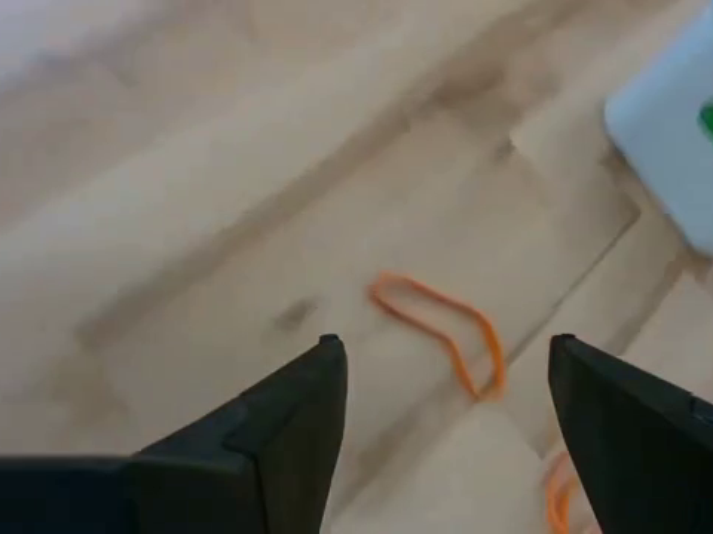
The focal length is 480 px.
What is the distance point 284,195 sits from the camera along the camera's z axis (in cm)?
22.1

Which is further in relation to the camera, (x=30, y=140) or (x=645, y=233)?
(x=645, y=233)

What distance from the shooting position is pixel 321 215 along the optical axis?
0.223 meters

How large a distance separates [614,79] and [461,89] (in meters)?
0.117

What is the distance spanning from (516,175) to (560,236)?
41 millimetres

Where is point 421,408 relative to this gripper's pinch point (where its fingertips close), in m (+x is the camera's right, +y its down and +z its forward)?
(0.007, 0.043, 0.103)

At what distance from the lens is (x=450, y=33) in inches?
10.63

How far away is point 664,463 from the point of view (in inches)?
2.44

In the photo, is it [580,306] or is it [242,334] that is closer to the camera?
[242,334]

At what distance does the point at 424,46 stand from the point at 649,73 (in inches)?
4.86

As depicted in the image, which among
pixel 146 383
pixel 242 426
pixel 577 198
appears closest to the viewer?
pixel 242 426

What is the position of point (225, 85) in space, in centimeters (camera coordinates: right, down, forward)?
(-5.9, -8.3, 22.8)

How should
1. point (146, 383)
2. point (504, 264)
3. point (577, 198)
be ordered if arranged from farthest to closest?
point (577, 198)
point (504, 264)
point (146, 383)

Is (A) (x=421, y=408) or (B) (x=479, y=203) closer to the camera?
(A) (x=421, y=408)

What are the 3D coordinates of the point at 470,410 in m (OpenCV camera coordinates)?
(0.052, 0.066, 0.216)

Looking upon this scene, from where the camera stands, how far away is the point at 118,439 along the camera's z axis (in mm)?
182

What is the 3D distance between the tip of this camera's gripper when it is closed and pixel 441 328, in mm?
117

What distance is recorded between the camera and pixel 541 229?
0.825 ft

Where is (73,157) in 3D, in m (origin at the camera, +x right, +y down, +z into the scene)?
(-0.112, -0.044, 0.204)

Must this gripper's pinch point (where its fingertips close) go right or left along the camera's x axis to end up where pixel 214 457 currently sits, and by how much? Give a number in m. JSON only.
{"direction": "left", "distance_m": 0.038}

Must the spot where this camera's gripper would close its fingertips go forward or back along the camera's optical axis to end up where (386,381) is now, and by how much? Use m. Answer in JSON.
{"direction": "forward", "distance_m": 0.103}

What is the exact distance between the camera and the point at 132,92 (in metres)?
0.217

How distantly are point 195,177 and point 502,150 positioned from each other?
0.517 ft

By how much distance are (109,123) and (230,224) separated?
64mm

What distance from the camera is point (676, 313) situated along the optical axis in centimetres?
26.1

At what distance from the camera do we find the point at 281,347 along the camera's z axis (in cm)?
20.3

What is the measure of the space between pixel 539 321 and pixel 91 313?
198mm
